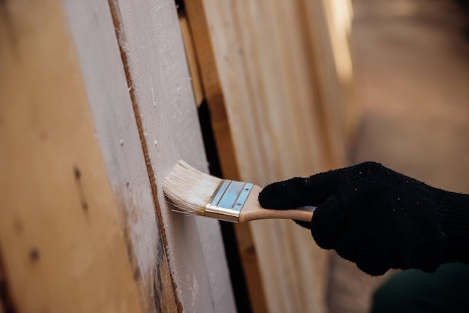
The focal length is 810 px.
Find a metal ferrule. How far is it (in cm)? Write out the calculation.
Position in the image: (228, 200)
Endpoints: (211, 217), (246, 182)
Size in the image = sqrt((246 - 211)^2 + (217 - 182)^2) = 49 px
Actual size: about 4.7 cm
Distance from the camera = focal length * actual size / size in the image = 810 * 4.7 / 49 = 77.7 cm
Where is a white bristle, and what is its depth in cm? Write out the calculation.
Position in the image: (189, 188)
Endpoints: (167, 176), (209, 200)
Size in the image = sqrt((209 - 167)^2 + (200 - 176)^2) = 48 px
Actual size: about 4.6 cm
Distance from the camera = focal length * actual size / size in the image = 810 * 4.6 / 48 = 77.6 cm
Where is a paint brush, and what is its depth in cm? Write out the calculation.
Position in the image: (221, 197)
Endpoints: (162, 183), (309, 219)
Size in the image = sqrt((309 - 162)^2 + (219 - 183)^2) = 151 px
Actual size: about 14.6 cm
Distance from the camera = focal length * actual size / size in the image = 810 * 14.6 / 151 = 78.3 cm
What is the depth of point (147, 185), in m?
0.727
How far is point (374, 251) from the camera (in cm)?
79.5
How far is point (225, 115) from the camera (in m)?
1.010
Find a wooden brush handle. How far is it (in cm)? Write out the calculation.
Position in the image: (267, 213)
Endpoints: (243, 206), (312, 217)
Size in the image = sqrt((312 - 243)^2 + (217 - 206)^2) = 70 px
Actual size: about 6.7 cm
Distance from the camera = focal length * actual size / size in the image = 810 * 6.7 / 70 = 77.5 cm
